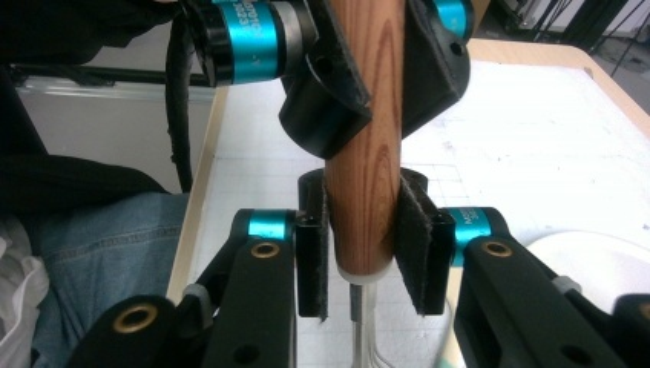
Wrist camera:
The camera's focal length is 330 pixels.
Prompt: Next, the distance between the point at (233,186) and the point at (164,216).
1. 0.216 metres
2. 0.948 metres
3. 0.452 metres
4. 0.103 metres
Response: 4

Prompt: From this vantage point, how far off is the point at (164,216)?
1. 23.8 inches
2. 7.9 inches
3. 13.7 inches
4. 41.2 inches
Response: 3

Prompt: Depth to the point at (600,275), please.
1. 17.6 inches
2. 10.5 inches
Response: 2

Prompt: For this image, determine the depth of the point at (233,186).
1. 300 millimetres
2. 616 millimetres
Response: 1

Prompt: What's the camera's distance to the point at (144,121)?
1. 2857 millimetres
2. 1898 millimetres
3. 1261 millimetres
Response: 3

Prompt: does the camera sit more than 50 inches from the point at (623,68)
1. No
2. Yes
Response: 2

